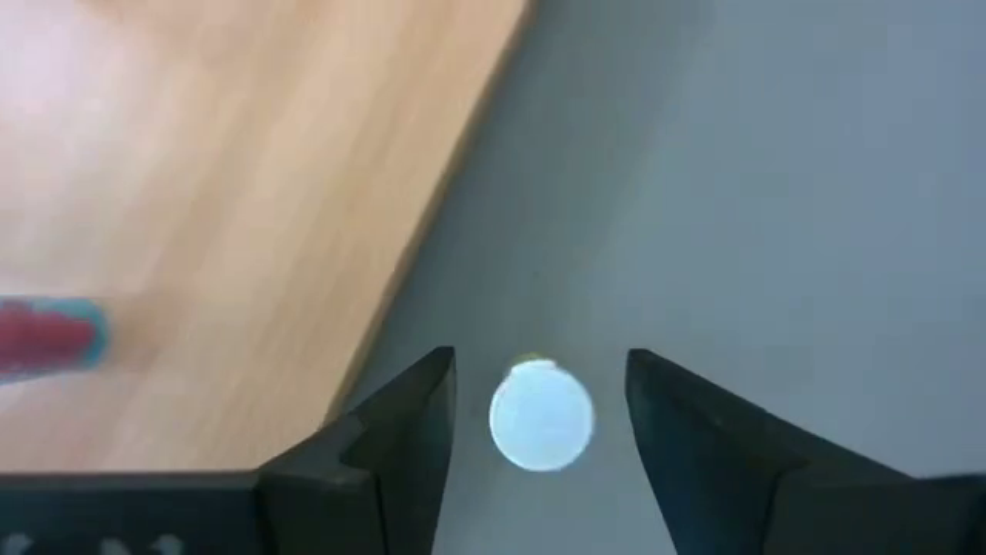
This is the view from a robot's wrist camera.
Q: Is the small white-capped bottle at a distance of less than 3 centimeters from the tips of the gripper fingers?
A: yes
